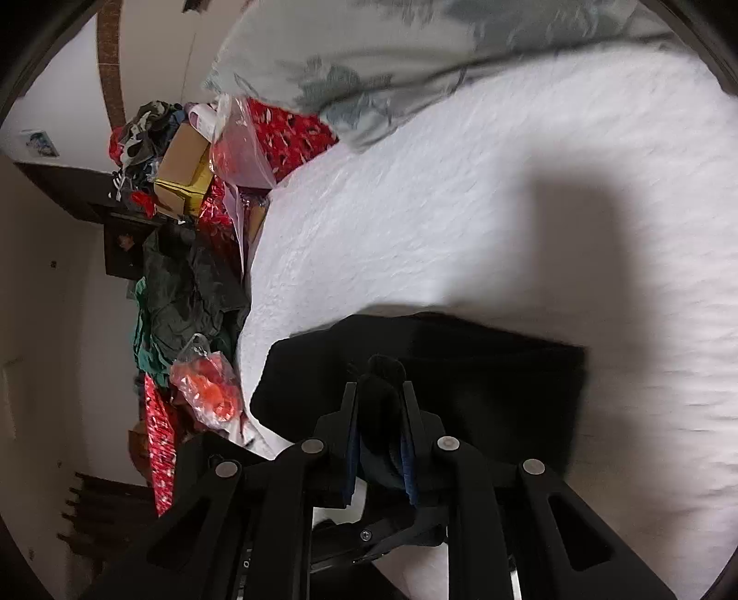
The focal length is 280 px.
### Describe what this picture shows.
A black gripper holds part of a black cloth on a white bed cover, with a patterned grey fabric at the top and a cluttered pile of clothes, bags and boxes beyond the bed on the left.

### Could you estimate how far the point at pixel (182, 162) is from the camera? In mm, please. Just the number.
682

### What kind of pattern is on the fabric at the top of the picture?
It has a darker grey leafy or floral pattern on a pale grey background.

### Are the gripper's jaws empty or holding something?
Holding some black fabric

